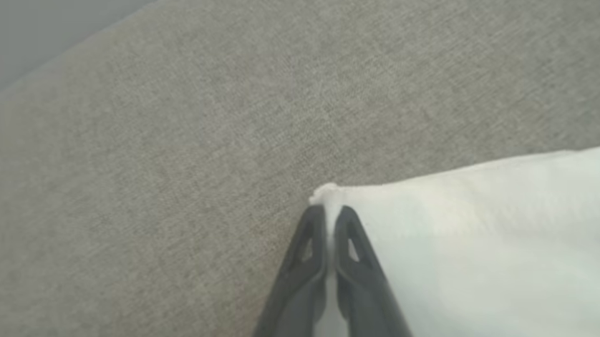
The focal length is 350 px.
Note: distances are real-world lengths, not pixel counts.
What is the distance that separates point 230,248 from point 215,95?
63 millimetres

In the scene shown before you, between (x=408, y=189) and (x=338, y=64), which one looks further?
(x=338, y=64)

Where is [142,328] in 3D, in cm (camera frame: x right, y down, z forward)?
(-5.1, 5.2, 11.9)

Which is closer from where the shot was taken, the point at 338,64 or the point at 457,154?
the point at 457,154

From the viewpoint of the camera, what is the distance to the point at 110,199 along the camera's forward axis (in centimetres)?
13.8

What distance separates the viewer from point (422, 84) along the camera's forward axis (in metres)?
0.135

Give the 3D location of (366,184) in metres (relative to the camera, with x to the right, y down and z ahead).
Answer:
(0.024, 0.006, 0.123)

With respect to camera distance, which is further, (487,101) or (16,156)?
(16,156)

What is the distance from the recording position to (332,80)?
14.1 centimetres

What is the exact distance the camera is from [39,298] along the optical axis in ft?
0.420

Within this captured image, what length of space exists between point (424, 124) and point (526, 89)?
44 mm

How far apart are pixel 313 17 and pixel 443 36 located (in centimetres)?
5.7

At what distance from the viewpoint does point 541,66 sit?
131mm

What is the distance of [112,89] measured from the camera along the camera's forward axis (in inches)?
6.21

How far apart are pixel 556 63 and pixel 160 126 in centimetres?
16.1

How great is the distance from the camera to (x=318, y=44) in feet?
0.489

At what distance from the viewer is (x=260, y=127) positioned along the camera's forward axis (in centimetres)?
13.8

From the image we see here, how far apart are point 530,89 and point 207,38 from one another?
5.37 inches

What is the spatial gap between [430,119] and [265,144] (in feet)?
0.206

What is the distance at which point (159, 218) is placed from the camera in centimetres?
13.2

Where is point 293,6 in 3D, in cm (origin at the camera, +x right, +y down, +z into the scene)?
(-0.3, -7.3, 16.0)
